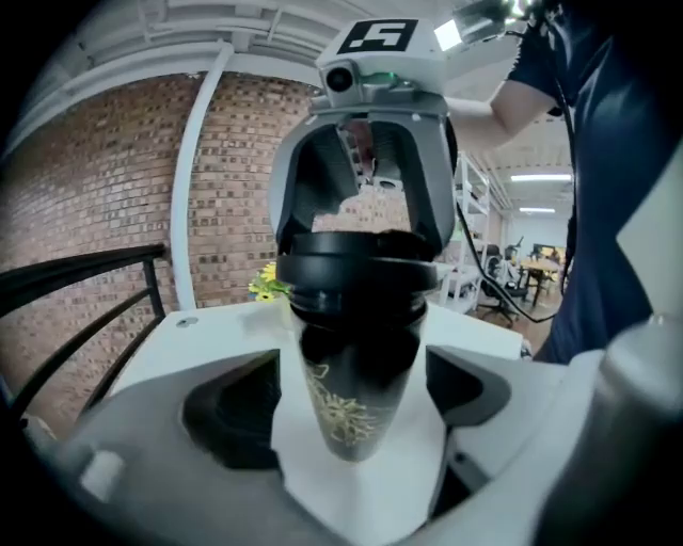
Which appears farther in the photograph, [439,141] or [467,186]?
[467,186]

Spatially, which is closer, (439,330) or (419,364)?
(419,364)

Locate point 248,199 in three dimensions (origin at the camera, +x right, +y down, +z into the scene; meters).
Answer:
(-0.642, -0.460, 0.911)

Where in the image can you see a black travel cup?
(358, 395)

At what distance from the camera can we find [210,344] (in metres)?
0.256

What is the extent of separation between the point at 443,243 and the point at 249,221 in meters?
1.148

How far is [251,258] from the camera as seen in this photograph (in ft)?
3.247

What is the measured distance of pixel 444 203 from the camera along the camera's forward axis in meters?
0.076

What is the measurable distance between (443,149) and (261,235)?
1.127 metres

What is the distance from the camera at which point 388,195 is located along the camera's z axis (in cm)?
151.1

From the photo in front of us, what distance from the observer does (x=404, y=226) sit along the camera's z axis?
1707mm

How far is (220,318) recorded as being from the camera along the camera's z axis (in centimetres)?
35.7

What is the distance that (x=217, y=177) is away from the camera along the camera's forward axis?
2.546 feet

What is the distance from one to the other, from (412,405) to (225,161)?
1381 mm

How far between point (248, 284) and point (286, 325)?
0.856 metres

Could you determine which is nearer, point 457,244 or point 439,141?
point 439,141

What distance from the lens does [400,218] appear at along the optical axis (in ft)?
5.401

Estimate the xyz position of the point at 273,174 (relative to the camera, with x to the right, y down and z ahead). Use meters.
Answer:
(-0.056, -0.075, 0.108)
